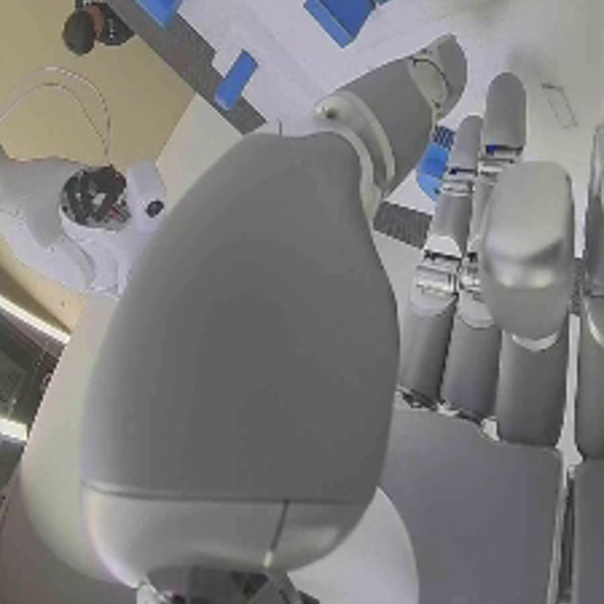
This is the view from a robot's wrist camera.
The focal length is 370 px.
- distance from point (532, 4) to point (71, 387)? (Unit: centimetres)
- 186.0 centimeters
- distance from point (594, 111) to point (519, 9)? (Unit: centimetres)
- 4.4 centimeters
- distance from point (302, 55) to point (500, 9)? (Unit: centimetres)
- 14.8 centimeters
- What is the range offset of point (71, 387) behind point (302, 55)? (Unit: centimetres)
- 130.5 centimeters
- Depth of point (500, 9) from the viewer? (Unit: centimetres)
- 8.8 centimeters
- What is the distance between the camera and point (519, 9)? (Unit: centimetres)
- 8.3 centimeters
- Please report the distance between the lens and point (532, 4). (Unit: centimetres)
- 7.8 centimeters
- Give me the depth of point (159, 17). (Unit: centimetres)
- 25.2 centimeters
